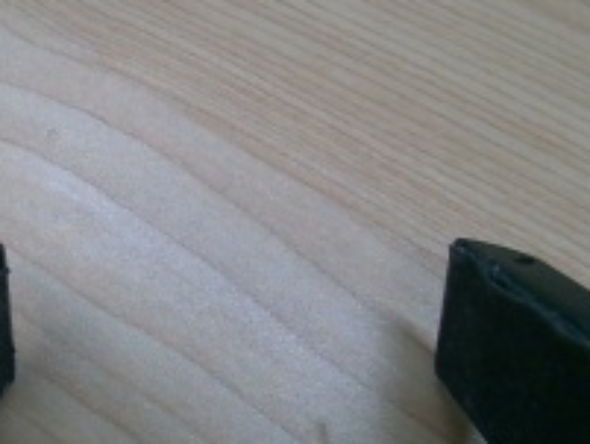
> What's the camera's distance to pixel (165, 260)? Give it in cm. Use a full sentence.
From where the picture was taken, pixel (165, 260) is about 11.2 cm away.
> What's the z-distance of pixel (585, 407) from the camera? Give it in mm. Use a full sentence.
The depth of pixel (585, 407) is 69 mm.
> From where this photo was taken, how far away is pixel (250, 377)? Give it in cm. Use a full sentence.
The range from the camera to pixel (250, 377) is 10.4 cm.
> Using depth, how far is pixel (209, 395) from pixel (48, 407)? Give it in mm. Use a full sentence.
Pixel (48, 407) lies at a distance from pixel (209, 395) of about 26 mm.
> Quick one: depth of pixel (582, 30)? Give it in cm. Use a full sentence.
From the lens, pixel (582, 30) is about 16.2 cm away.
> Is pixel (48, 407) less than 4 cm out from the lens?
nope
